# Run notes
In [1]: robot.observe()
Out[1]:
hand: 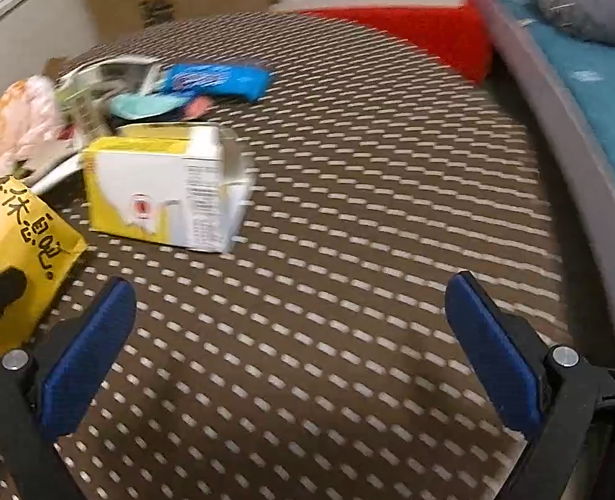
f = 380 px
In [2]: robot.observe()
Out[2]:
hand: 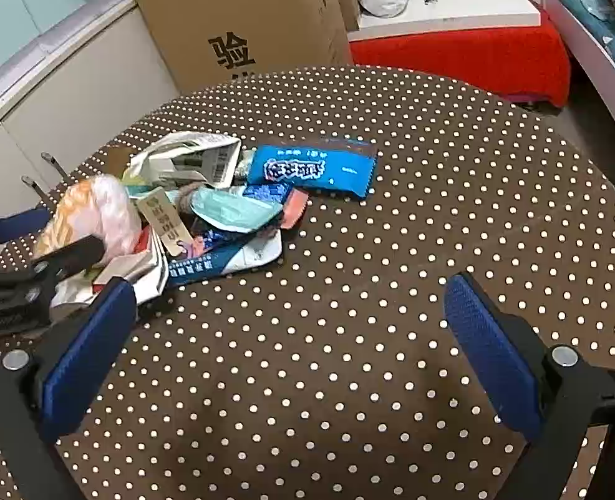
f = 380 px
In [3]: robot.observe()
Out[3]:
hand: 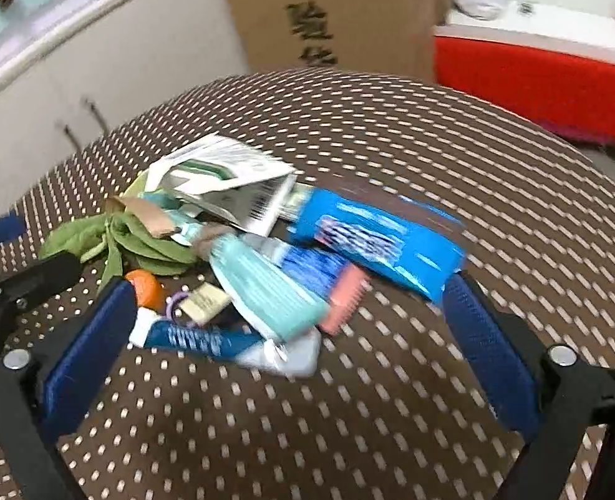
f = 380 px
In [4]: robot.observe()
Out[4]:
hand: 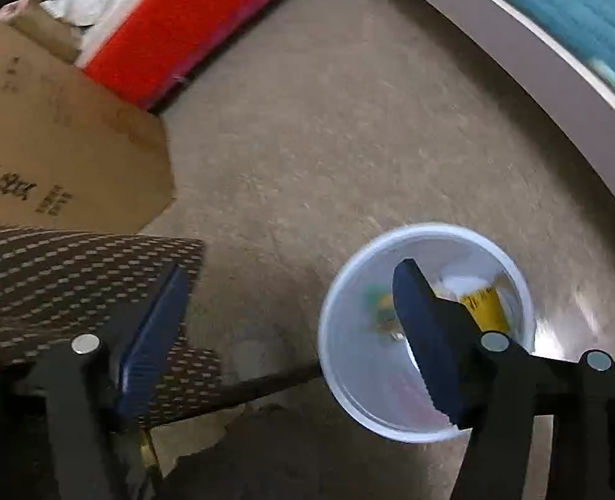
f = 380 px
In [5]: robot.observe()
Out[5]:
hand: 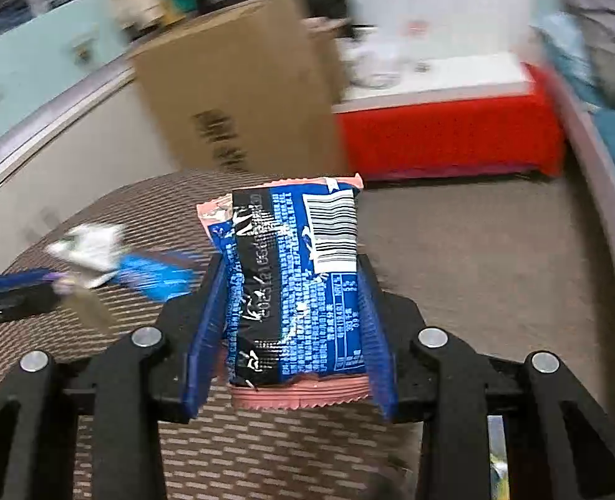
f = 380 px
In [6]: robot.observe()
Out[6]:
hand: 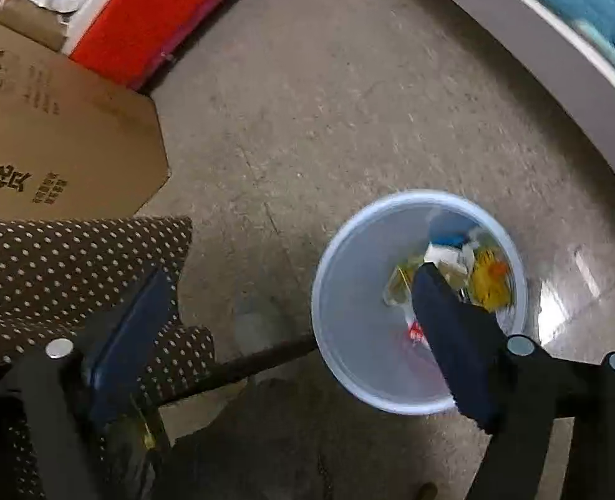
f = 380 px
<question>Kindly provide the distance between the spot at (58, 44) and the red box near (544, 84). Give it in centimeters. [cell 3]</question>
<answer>Best guess: 128.5 cm.</answer>
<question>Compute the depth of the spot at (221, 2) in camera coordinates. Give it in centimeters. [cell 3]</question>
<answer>80.8 cm, roughly.</answer>
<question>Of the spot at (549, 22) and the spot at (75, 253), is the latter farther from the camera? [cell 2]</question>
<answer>nope</answer>
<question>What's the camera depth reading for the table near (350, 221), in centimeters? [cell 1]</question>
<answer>The table near (350, 221) sits about 20.9 cm away.</answer>
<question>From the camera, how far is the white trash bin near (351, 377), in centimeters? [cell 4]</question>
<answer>Roughly 47.8 cm from the viewpoint.</answer>
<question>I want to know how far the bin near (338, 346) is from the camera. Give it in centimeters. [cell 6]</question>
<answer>Around 47.9 cm.</answer>
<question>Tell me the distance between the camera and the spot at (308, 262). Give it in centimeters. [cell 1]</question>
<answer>Close to 19.8 cm.</answer>
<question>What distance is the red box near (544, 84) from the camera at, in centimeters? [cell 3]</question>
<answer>94.3 cm, roughly.</answer>
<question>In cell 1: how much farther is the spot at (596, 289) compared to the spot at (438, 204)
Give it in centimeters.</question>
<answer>The spot at (596, 289) sits 63.6 cm further back.</answer>
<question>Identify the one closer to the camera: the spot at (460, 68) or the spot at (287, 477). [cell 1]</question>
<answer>Going with the spot at (287, 477).</answer>
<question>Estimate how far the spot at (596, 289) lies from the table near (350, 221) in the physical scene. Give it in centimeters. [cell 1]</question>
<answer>Close to 101.4 cm.</answer>
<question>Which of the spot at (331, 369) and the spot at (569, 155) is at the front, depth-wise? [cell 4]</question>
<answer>The spot at (331, 369) is nearer.</answer>
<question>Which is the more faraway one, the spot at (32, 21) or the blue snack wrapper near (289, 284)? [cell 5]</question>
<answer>It's the spot at (32, 21).</answer>
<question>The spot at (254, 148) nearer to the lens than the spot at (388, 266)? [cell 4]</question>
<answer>nope</answer>
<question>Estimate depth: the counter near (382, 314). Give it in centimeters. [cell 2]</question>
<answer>Looks like 20.1 cm.</answer>
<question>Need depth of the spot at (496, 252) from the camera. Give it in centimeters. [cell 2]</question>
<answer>20.1 cm from the camera.</answer>
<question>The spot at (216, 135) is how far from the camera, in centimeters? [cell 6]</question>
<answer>I'd estimate 99.5 cm.</answer>
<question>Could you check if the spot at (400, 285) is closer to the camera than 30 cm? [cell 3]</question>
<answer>yep</answer>
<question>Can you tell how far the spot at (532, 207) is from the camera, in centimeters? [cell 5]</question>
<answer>Depth: 117.7 cm.</answer>
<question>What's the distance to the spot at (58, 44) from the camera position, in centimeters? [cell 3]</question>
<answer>The camera is 51.4 cm from the spot at (58, 44).</answer>
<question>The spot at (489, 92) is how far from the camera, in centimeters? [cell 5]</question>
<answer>Around 109.2 cm.</answer>
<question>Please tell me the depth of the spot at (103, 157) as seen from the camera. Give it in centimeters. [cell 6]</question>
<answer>Close to 92.1 cm.</answer>
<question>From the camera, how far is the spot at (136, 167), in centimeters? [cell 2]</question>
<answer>Depth: 26.9 cm.</answer>
